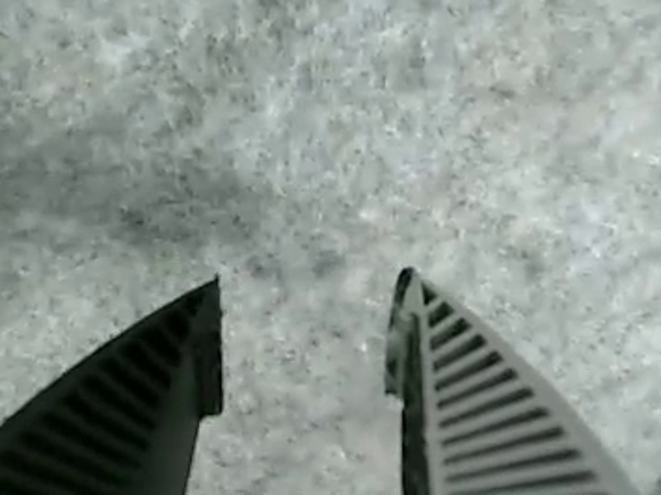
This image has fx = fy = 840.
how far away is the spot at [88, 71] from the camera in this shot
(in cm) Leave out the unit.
12.4

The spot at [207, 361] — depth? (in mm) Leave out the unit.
122

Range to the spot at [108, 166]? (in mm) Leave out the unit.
132

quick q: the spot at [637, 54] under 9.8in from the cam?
yes

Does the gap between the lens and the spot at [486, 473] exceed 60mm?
yes

